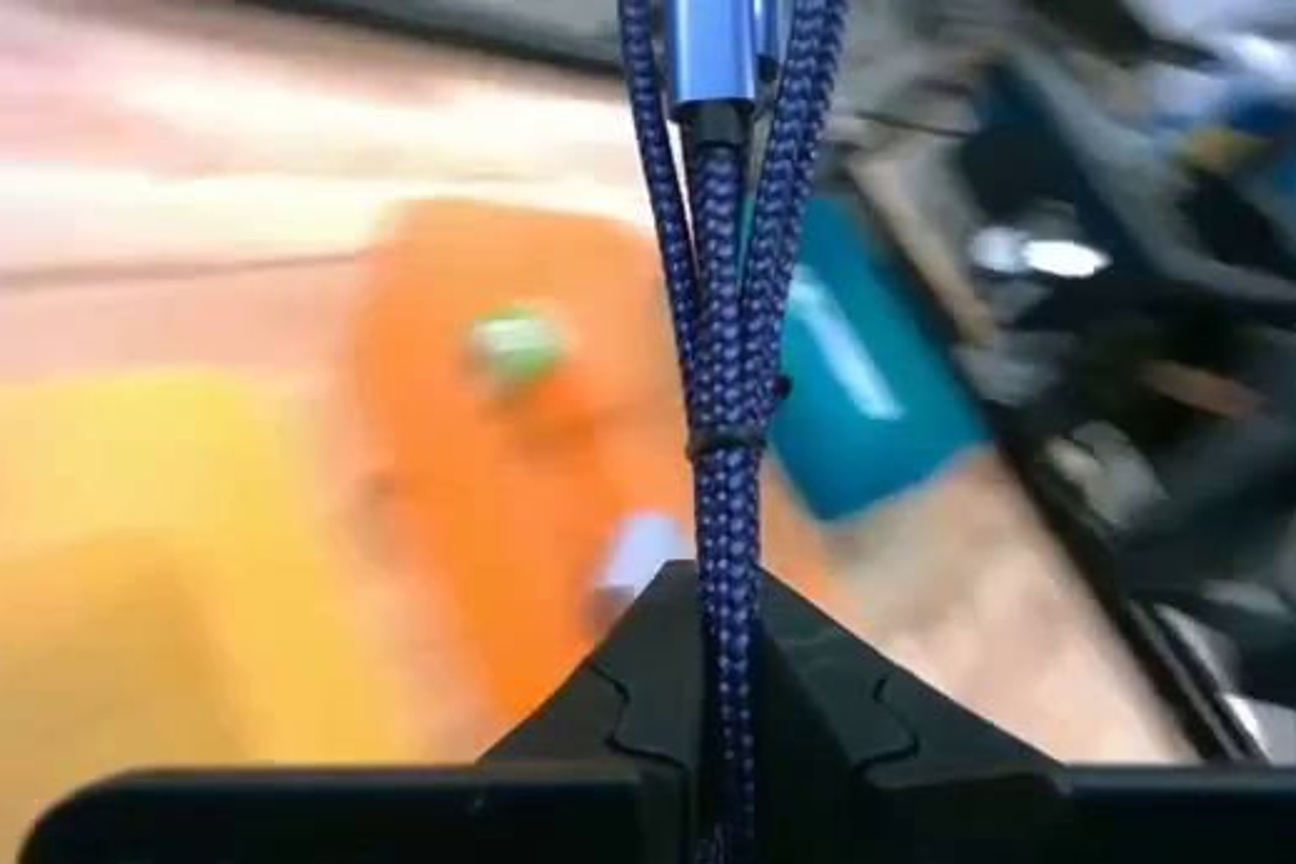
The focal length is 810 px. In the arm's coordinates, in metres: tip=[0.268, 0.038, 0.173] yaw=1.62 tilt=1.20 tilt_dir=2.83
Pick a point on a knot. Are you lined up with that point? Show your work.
Knot: at (715, 443)
Going straight down, the gripper lands at: (224, 859)
Offset right in the picture ≈ -0.024 m, after correcting for the viewing angle (in raw pixels, the point is right of the landing spot)
Offset up in the picture ≈ -0.002 m
Picture right, in the arm's axes = (cos(yaw), sin(yaw)) = (cos(1.62), sin(1.62)) = (-0.049, 0.999)
Picture up, in the arm's axes = (-sin(yaw), cos(yaw)) = (-0.999, -0.049)
Move = offset right · picture right + offset up · picture up = -0.024 · (-0.049, 0.999) + (-0.002) · (-0.999, -0.049) = (0.003, -0.024) m
Goal = tip + move = (0.268, 0.038) + (0.003, -0.024) = (0.271, 0.014) m
Distance to move = √(0.003² + (-0.024)²) = 0.024 m
Lined up (within 0.02 m)? 0.024 ≥ 0.02, so no
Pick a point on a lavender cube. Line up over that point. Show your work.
Lavender cube: at (640, 543)
Going straight down, the gripper lands at: (224, 859)
Offset right in the picture ≈ 0.112 m
Offset up in the picture ≈ 0.132 m
Picture right, in the arm's axes = (cos(yaw), sin(yaw)) = (cos(1.62), sin(1.62)) = (-0.049, 0.999)
Picture up, in the arm's axes = (-sin(yaw), cos(yaw)) = (-0.999, -0.049)
Move = offset right · picture right + offset up · picture up = 0.112 · (-0.049, 0.999) + 0.132 · (-0.999, -0.049) = (-0.137, 0.105) m
Goal = tip + move = (0.268, 0.038) + (-0.137, 0.105) = (0.131, 0.143) m
Distance to move = √((-0.137)² + 0.105²) = 0.173 m
Lined up already (within 0.02 m)? 0.173 ≥ 0.02, so no
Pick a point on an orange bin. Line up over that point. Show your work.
Orange bin: at (535, 475)
Going straight down, the gripper lands at: (224, 859)
Offset right in the picture ≈ 0.076 m
Offset up in the picture ≈ 0.164 m
Picture right, in the arm's axes = (cos(yaw), sin(yaw)) = (cos(1.62), sin(1.62)) = (-0.049, 0.999)
Picture up, in the arm's axes = (-sin(yaw), cos(yaw)) = (-0.999, -0.049)
Move = offset right · picture right + offset up · picture up = 0.076 · (-0.049, 0.999) + 0.164 · (-0.999, -0.049) = (-0.168, 0.068) m
Goal = tip + move = (0.268, 0.038) + (-0.168, 0.068) = (0.100, 0.106) m
Distance to move = √((-0.168)² + 0.068²) = 0.181 m
Lined up already (within 0.02 m)? 0.181 ≥ 0.02, so no
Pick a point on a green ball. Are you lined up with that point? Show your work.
Green ball: at (510, 343)
Going straight down, the gripper lands at: (224, 859)
Offset right in the picture ≈ 0.045 m
Offset up in the picture ≈ 0.212 m
Picture right, in the arm's axes = (cos(yaw), sin(yaw)) = (cos(1.62), sin(1.62)) = (-0.049, 0.999)
Picture up, in the arm's axes = (-sin(yaw), cos(yaw)) = (-0.999, -0.049)
Move = offset right · picture right + offset up · picture up = 0.045 · (-0.049, 0.999) + 0.212 · (-0.999, -0.049) = (-0.214, 0.035) m
Goal = tip + move = (0.268, 0.038) + (-0.214, 0.035) = (0.054, 0.073) m
Distance to move = √((-0.214)² + 0.035²) = 0.217 m
Lined up (within 0.02 m)? 0.217 ≥ 0.02, so no
